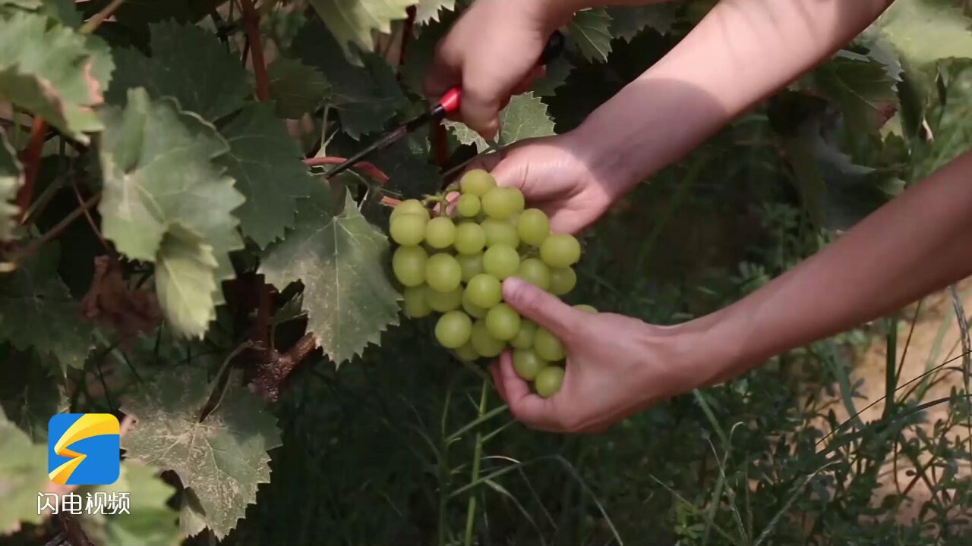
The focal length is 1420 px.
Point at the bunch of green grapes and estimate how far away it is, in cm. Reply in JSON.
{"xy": [479, 270], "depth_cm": 97.0}
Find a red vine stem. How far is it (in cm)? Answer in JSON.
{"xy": [31, 164], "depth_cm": 82.3}
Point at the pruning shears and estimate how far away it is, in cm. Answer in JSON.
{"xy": [438, 111], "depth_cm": 102.4}
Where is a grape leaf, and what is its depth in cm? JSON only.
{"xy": [166, 186], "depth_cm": 81.1}
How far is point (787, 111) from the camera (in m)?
1.310
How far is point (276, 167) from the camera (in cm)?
90.5
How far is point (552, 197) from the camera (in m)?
1.080
